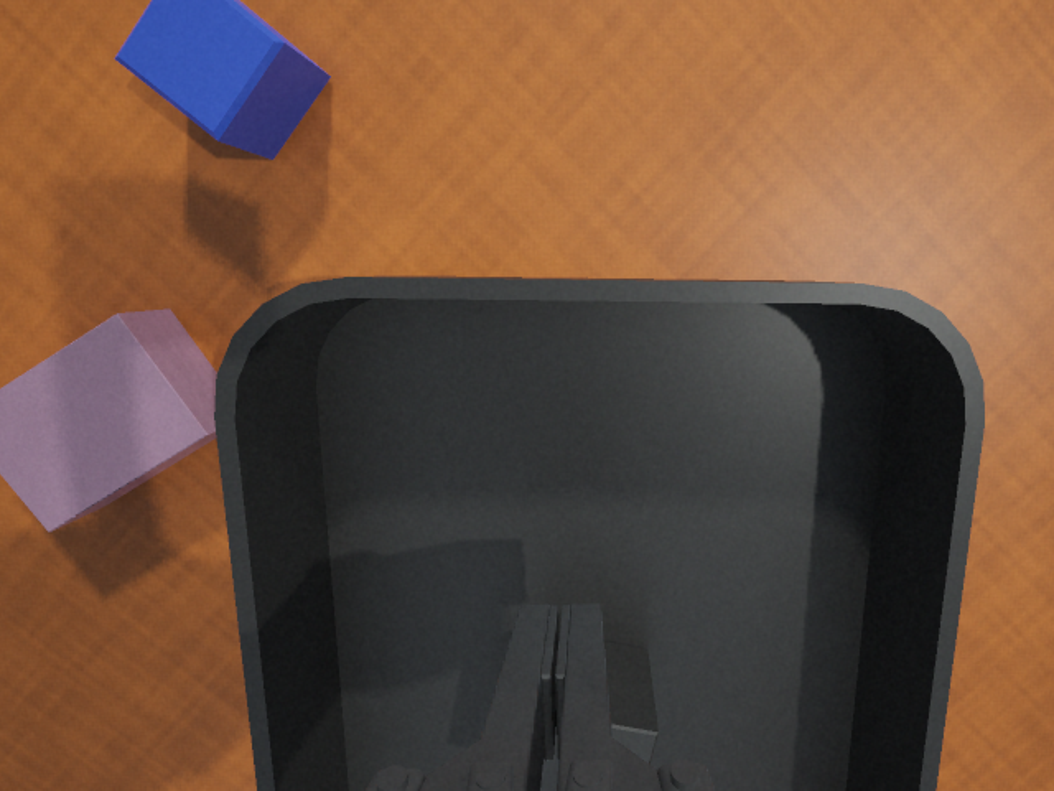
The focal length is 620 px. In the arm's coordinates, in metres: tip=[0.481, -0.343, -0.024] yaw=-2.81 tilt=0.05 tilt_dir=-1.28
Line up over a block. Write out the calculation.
Block: pixel (97, 416)
Going straight down, the gripper lands at: (569, 559)
Gap right in the picture ≈ -0.120 m
Gap up in the picture ≈ 0.050 m
Picture right, in the arm's axes = (cos(yaw), sin(yaw)) = (cos(-2.81), sin(-2.81)) = (-0.946, -0.326)
Picture up, in the arm's axes = (-sin(yaw), cos(yaw)) = (0.326, -0.946)
Move = gap right × picture right + gap up × picture up = -0.120 × (-0.946, -0.326) + 0.050 × (0.326, -0.946) = (0.130, -0.008) m
Target = tip + move = (0.481, -0.343) + (0.130, -0.008) = (0.611, -0.351) m
Distance to move = √(0.130² + (-0.008)²) = 0.130 m
Lined up already (within 0.02 m)? 0.130 ≥ 0.02, so no
